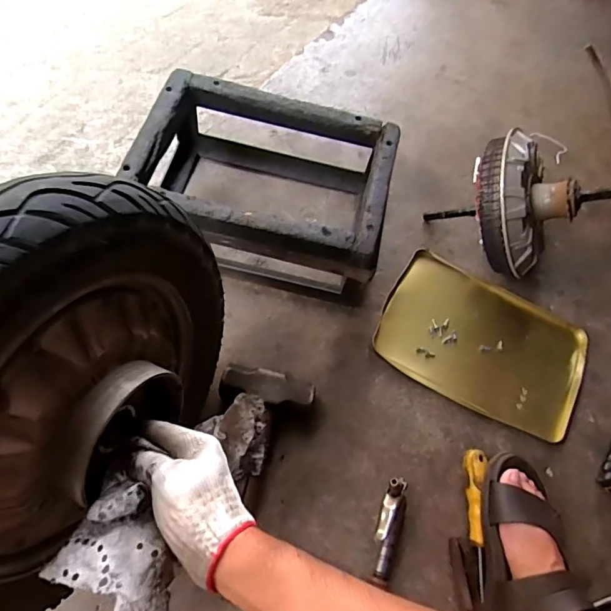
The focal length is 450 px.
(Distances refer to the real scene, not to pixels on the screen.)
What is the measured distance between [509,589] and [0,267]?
58.8cm

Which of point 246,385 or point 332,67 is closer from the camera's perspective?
point 246,385

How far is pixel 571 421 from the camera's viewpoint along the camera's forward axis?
684mm

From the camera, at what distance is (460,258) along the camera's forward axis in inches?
31.03

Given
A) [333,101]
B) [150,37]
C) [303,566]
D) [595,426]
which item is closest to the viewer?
[303,566]

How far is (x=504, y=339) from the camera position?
0.728 meters

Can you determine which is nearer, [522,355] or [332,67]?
[522,355]

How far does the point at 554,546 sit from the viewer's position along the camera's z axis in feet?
1.679

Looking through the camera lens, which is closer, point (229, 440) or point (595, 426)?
point (229, 440)

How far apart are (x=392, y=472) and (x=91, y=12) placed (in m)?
1.300

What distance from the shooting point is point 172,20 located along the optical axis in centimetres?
111.8

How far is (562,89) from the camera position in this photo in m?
1.039

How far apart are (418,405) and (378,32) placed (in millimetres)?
888

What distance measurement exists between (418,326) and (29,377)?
55.4cm

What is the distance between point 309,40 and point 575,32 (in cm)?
67.9

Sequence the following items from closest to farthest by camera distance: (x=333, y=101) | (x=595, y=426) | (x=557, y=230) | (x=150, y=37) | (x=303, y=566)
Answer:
(x=303, y=566) → (x=595, y=426) → (x=557, y=230) → (x=333, y=101) → (x=150, y=37)

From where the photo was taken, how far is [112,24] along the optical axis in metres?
1.114

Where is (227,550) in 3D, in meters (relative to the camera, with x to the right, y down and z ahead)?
(-0.054, 0.167, 0.307)

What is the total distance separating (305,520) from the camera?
0.576 metres

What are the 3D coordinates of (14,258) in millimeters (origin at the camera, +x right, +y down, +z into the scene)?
(-166, -27, 257)

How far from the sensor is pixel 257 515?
22.28 inches

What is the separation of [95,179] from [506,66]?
3.529 ft

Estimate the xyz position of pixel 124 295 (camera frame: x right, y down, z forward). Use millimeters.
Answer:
(-156, -9, 387)
